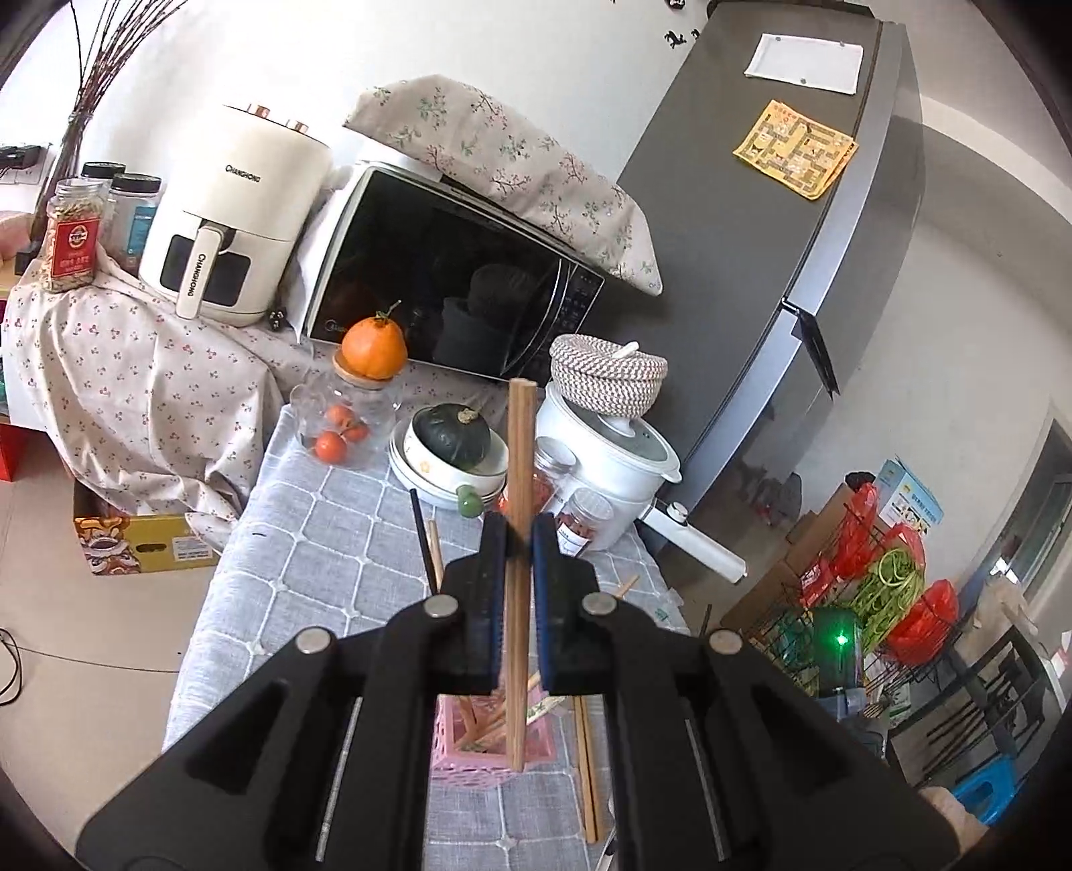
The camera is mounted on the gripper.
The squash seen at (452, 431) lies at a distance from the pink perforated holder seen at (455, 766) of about 39cm.
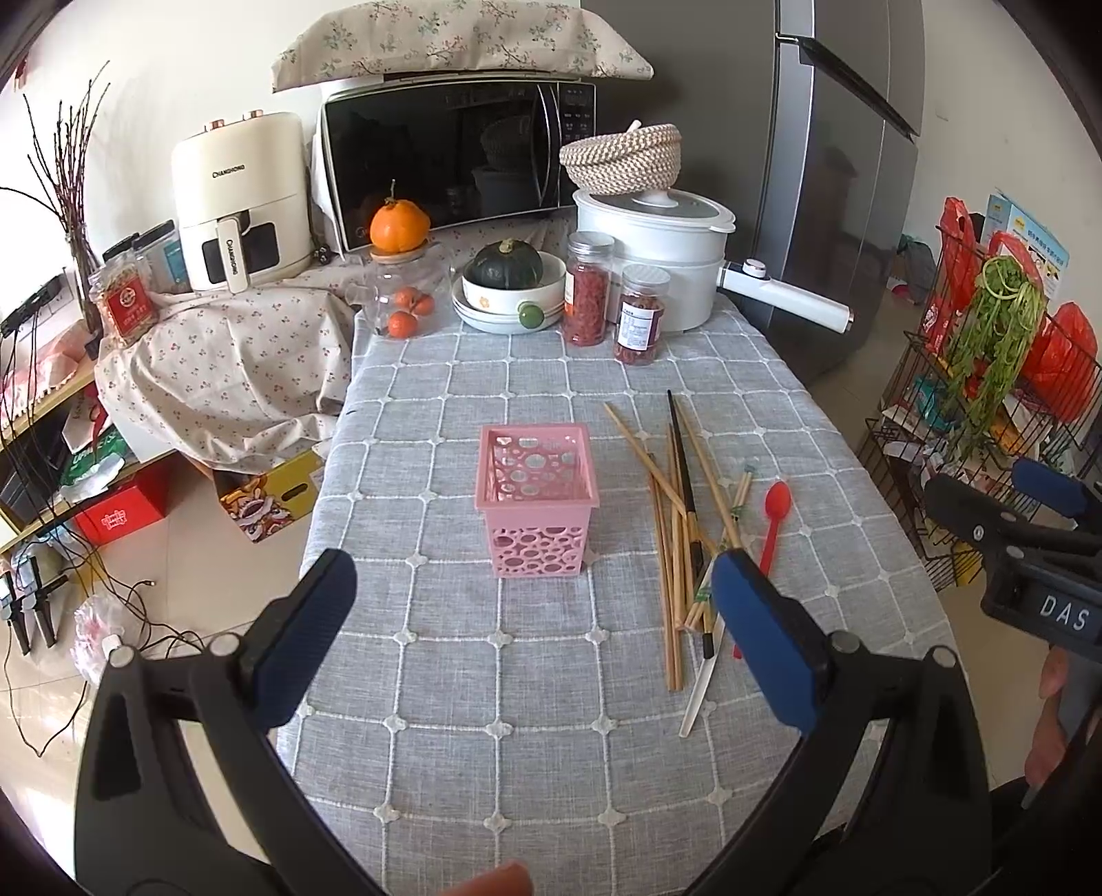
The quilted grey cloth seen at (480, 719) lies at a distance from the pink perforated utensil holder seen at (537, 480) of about 19cm.
